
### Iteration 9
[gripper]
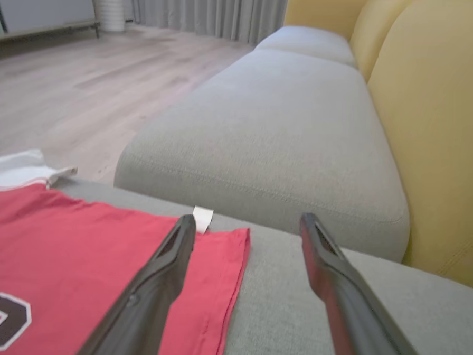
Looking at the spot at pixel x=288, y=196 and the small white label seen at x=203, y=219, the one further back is the spot at pixel x=288, y=196.

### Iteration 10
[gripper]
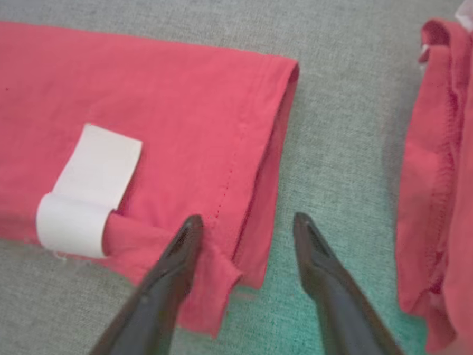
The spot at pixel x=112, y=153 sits 125 millimeters from the camera.
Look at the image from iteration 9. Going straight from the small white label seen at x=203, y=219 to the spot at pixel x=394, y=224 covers 317 millimeters.

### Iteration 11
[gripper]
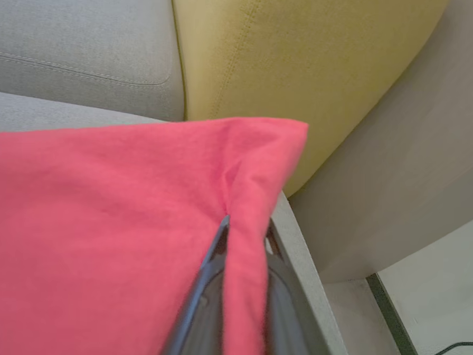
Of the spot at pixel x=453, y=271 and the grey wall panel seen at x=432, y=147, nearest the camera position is the grey wall panel seen at x=432, y=147.
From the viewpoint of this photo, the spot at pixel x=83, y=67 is 378 millimeters away.

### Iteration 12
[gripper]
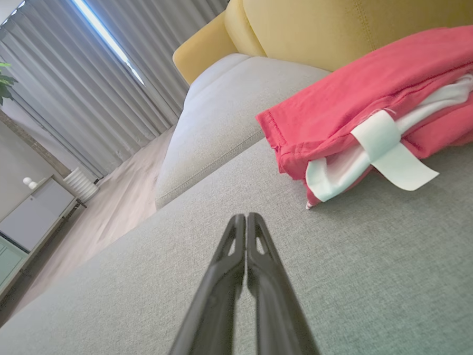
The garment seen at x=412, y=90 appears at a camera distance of 180 millimeters.
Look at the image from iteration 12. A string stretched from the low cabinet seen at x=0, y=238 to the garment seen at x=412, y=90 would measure 2678 millimeters.
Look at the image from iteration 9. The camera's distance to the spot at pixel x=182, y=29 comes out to 3421 millimeters.
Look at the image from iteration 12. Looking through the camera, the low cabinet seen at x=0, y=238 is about 1955 millimeters away.
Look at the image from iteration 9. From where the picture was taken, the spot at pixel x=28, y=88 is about 1517 millimeters away.
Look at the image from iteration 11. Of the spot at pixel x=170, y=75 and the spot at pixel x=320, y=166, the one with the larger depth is the spot at pixel x=320, y=166.
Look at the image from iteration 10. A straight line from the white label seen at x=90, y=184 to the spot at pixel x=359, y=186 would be 124 millimeters long.
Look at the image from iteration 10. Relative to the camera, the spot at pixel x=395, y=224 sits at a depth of 115 millimeters.
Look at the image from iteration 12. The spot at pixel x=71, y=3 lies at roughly 3085 millimeters from the camera.
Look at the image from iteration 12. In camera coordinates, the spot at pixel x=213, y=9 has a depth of 3241 millimeters.
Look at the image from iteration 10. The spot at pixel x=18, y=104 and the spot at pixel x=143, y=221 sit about 93 millimeters from each other.
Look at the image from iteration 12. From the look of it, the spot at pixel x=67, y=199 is 2772 millimeters from the camera.
